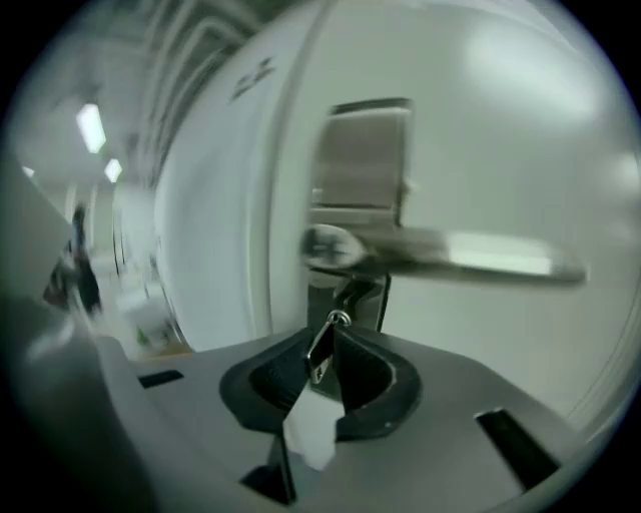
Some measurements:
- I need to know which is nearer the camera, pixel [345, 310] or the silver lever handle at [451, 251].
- Of pixel [345, 310] and the silver lever handle at [451, 251], nearest the camera position is the silver lever handle at [451, 251].
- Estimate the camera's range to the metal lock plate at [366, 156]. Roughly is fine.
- The distance from the camera to the metal lock plate at [366, 156] is 111 mm.
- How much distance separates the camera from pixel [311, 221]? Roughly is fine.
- Pixel [311, 221] sits 144 mm from the camera.
